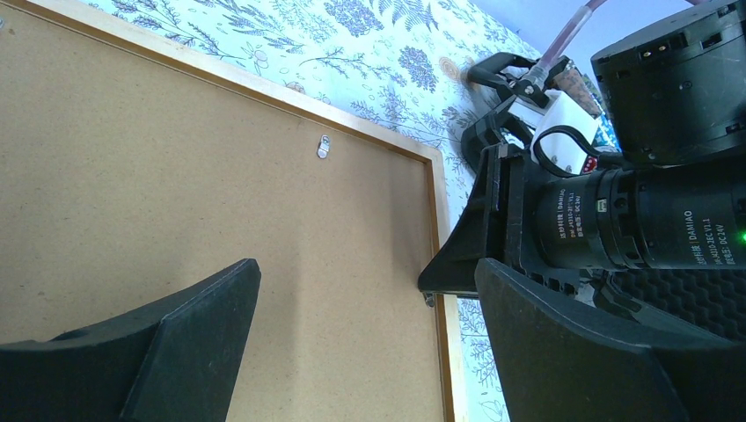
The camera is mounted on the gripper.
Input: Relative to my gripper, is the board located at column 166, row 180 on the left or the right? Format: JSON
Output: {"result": "left"}
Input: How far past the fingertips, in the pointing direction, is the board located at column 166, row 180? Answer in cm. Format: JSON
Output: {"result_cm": 8.2}
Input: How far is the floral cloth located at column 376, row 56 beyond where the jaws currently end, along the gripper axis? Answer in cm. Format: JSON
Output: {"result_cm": 30.0}
